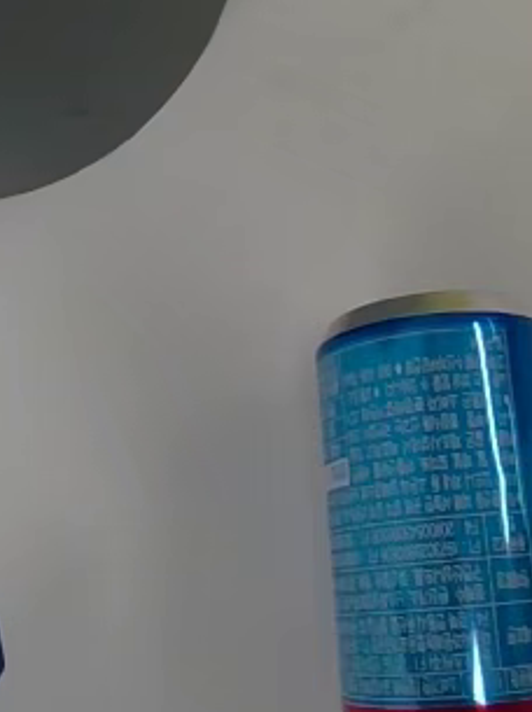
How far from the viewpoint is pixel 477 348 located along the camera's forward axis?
183 millimetres

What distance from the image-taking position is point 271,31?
0.27m

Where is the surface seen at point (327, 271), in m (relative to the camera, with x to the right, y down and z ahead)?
(0.017, -0.023, 0.249)

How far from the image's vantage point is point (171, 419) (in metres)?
0.25

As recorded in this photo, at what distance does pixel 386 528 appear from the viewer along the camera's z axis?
0.18 meters

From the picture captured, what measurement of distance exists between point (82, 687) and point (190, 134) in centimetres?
15.6

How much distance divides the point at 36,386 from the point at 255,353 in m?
0.07

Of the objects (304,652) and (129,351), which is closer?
(304,652)

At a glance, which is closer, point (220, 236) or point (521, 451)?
point (521, 451)

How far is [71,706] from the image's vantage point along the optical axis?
0.787ft

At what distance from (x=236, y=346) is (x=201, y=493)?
41mm

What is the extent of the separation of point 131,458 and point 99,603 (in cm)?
3.9

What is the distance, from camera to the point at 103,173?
10.98 inches

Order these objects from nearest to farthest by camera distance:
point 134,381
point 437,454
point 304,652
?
1. point 437,454
2. point 304,652
3. point 134,381

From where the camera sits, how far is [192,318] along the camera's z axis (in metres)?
0.26

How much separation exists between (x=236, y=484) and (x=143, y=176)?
0.10 metres

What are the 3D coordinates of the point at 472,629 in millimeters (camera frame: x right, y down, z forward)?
(39, 51, 169)

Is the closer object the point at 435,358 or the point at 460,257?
the point at 435,358

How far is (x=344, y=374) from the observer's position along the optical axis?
19.3cm

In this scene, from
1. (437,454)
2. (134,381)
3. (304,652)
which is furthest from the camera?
(134,381)

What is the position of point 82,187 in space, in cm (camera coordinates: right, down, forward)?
(-5.4, -5.0, 28.0)

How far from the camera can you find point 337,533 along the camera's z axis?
7.55 inches

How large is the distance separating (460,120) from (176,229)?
86 millimetres
